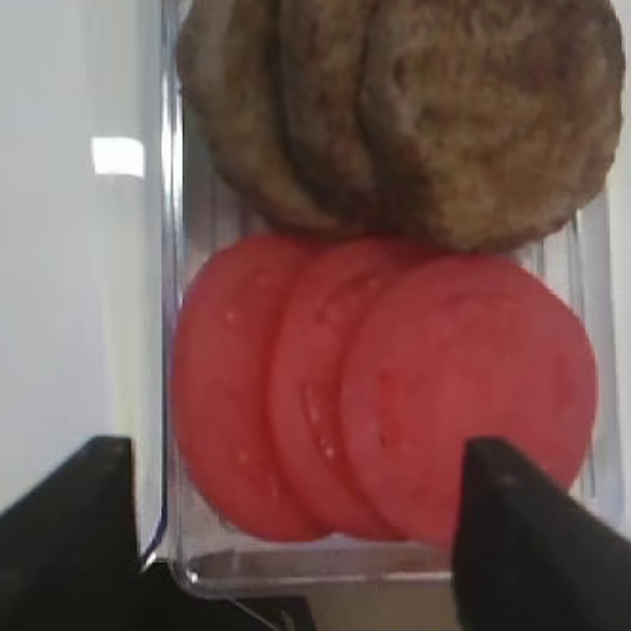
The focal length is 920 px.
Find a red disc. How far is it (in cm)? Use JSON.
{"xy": [234, 297], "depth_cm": 23.4}
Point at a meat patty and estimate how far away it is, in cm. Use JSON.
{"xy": [497, 59], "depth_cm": 23.5}
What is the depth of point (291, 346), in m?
0.234
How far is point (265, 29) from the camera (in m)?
0.232
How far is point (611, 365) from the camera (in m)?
0.274
